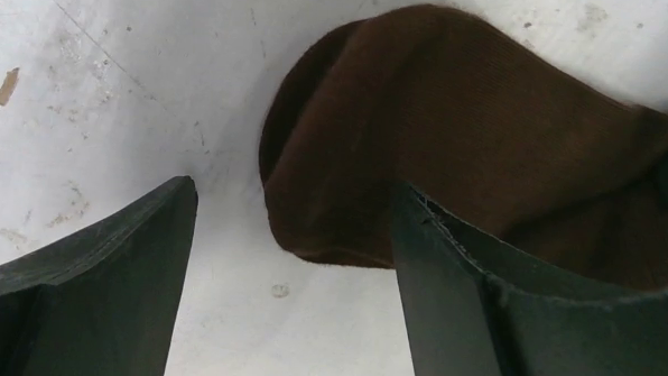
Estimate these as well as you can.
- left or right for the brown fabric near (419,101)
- Right
